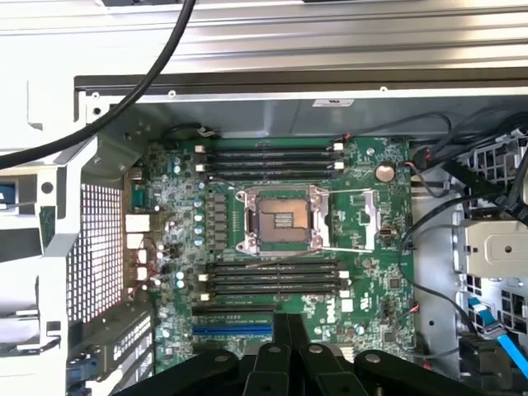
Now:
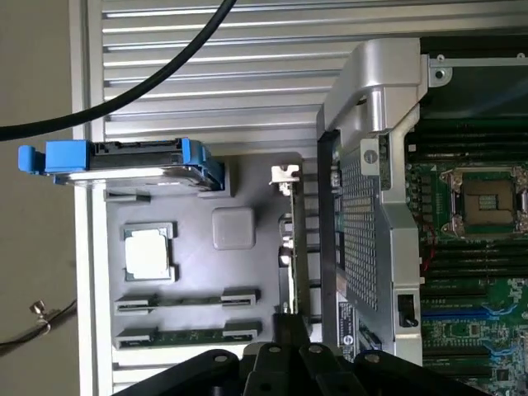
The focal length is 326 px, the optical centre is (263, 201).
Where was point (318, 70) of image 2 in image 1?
hidden
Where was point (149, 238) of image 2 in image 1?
out of view
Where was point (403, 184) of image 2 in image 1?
[77, 214]
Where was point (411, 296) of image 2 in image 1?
[58, 322]
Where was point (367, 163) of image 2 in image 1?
[44, 194]
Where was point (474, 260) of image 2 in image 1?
[269, 277]
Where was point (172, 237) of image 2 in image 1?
out of view
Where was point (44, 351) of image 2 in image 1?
out of view
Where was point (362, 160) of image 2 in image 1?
[39, 191]
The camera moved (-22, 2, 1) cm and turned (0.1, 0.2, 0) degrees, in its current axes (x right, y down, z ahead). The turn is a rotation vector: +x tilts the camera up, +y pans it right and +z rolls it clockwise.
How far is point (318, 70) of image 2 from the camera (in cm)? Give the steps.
In image 1: hidden, so can't triangulate
Depth ≈ 37.1 cm
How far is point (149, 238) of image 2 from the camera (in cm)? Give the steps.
In image 1: out of view, so can't triangulate
Depth ≈ 34.6 cm
